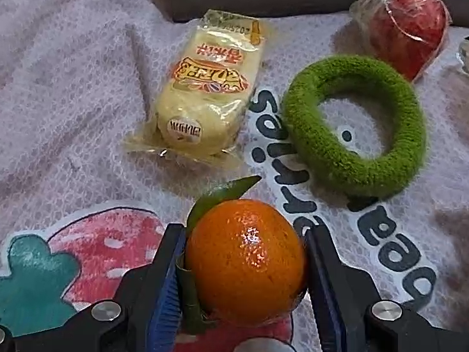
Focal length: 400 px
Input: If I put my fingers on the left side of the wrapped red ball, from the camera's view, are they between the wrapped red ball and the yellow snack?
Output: yes
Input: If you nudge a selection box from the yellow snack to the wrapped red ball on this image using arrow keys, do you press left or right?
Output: right
